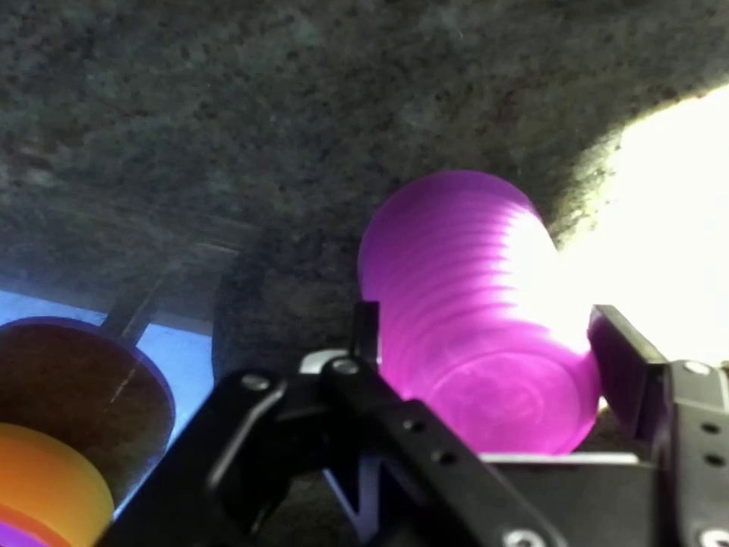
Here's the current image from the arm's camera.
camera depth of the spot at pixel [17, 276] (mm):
224
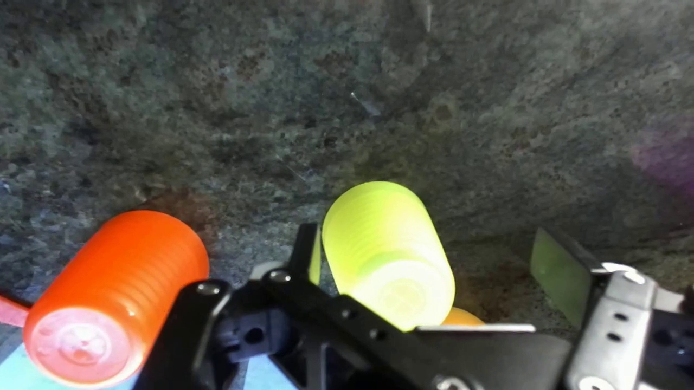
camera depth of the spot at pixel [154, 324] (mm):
199
